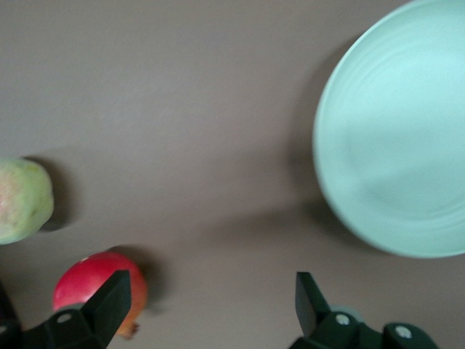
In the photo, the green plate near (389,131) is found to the right of the gripper.
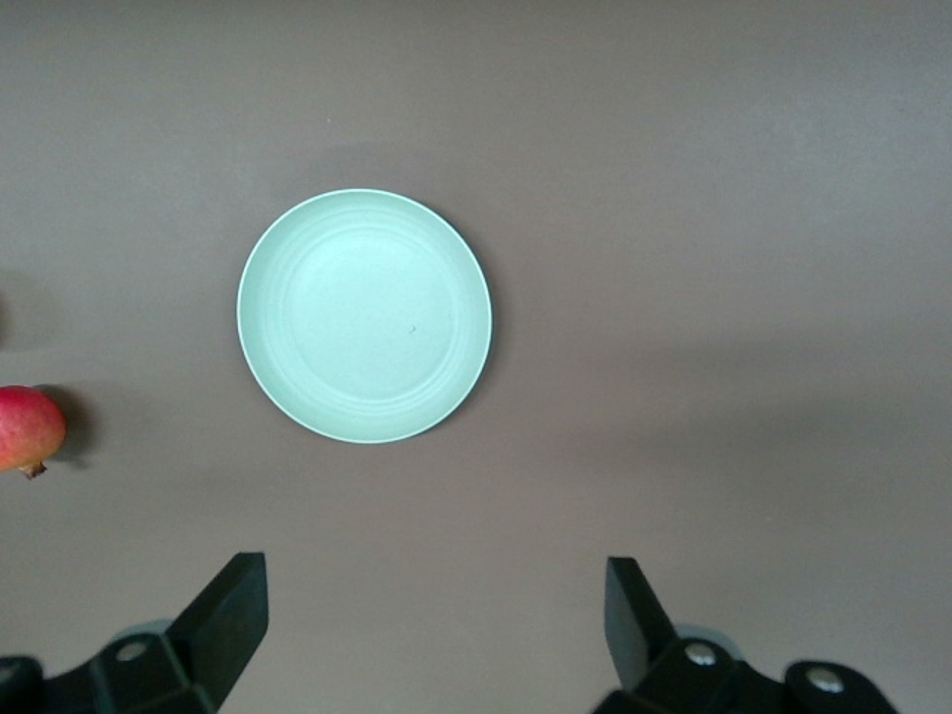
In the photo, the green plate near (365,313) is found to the left of the gripper.
